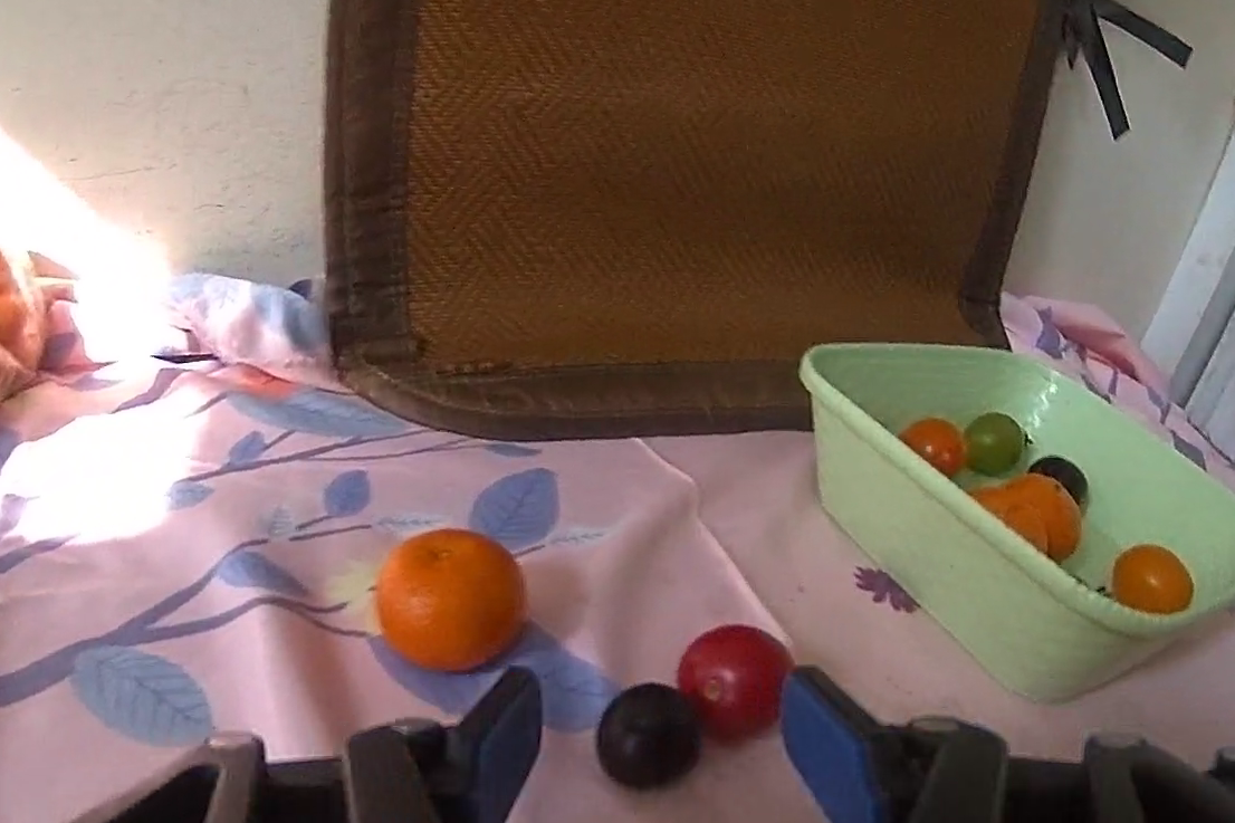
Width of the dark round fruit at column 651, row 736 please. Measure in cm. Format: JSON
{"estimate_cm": 2.4}
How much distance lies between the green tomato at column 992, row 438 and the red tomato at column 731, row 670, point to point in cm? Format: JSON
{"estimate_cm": 21.5}
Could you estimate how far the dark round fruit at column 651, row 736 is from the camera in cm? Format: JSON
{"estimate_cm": 17.9}
